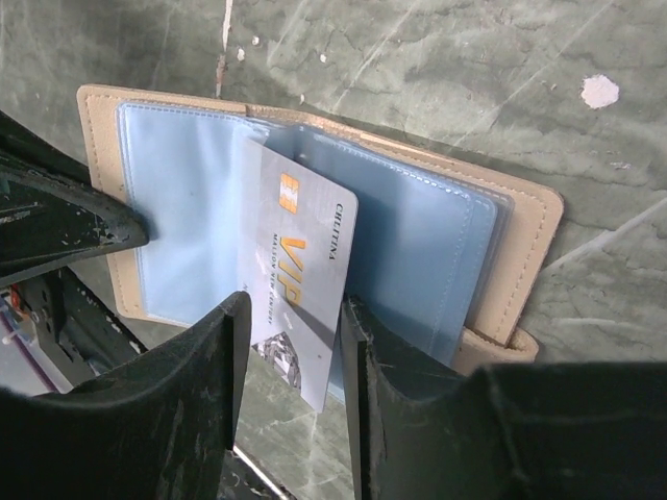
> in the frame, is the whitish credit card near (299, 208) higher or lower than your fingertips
higher
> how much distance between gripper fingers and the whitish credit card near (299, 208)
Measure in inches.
1.3 inches
